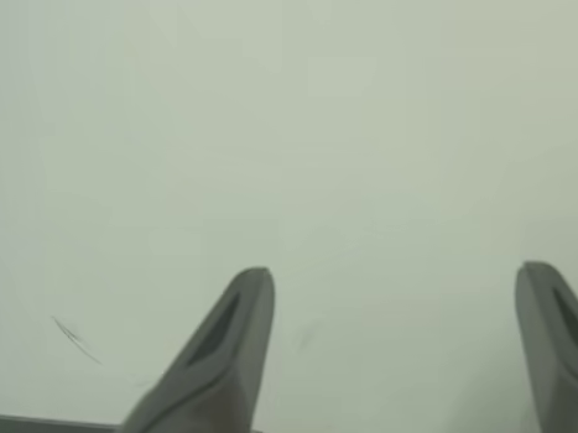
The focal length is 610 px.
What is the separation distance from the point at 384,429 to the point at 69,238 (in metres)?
0.37

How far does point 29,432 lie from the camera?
75.2cm

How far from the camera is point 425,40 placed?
44.8 cm

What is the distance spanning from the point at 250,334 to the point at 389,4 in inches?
15.61

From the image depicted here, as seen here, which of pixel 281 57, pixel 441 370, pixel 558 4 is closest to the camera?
pixel 558 4

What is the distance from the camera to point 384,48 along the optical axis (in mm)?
458

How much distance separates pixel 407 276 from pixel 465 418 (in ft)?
0.60

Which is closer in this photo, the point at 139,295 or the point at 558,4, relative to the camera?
the point at 558,4

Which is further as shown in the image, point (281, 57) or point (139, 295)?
point (139, 295)

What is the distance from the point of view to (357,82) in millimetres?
474

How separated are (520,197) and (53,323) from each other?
0.49 metres

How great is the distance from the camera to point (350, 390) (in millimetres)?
618

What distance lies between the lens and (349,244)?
0.54 meters

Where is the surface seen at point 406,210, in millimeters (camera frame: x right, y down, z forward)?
(100, -5, 512)

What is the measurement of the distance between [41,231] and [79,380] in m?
0.19

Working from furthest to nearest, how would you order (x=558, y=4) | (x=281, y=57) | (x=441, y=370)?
(x=441, y=370)
(x=281, y=57)
(x=558, y=4)

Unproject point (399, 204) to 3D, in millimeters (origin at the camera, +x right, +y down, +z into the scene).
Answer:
(93, -10, 512)

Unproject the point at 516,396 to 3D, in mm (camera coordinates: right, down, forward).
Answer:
(224, 177, 572)

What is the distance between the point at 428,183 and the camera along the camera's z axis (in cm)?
49.7

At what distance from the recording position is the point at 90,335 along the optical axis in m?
0.66

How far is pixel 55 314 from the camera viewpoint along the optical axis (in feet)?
2.17

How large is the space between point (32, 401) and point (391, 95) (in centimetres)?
55.1

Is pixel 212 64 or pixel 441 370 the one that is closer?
pixel 212 64
